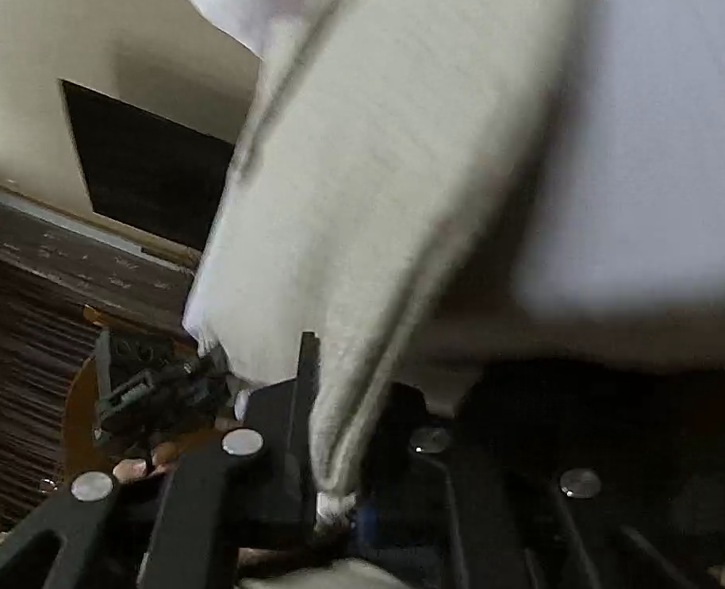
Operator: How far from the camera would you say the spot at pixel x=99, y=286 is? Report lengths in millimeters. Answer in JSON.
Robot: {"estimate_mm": 2881}
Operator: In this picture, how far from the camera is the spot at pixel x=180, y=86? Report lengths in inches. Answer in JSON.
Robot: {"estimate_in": 42}
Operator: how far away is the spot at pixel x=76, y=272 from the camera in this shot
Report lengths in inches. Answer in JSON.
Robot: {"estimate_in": 111}
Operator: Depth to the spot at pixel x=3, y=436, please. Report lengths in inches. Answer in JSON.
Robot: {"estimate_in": 114}
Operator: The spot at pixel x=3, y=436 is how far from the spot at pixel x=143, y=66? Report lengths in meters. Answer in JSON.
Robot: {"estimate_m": 3.36}
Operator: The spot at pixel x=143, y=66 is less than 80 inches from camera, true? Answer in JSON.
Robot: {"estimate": true}
